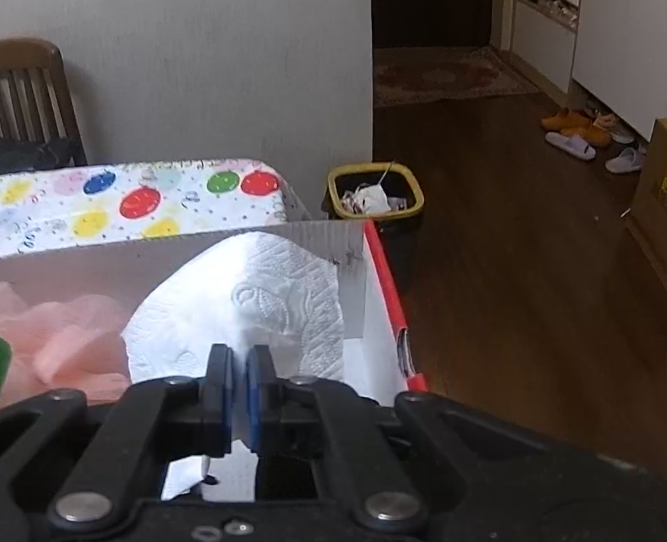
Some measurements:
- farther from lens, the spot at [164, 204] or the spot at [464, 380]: The spot at [464, 380].
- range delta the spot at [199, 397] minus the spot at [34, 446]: 0.04 metres.
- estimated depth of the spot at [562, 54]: 2.23 metres.
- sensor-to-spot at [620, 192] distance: 1.80 metres.
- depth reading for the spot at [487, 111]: 2.28 metres.
